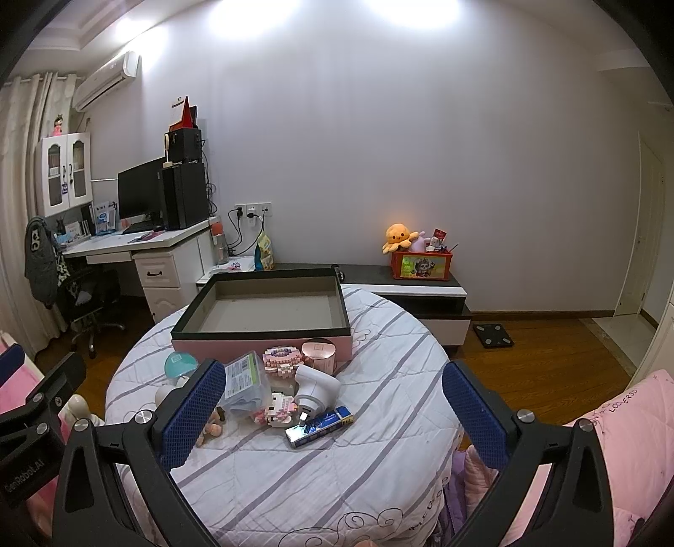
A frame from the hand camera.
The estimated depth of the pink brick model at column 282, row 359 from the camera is 12 inches.
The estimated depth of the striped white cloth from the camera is 8 inches.
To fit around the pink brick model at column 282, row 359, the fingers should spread 2 inches.
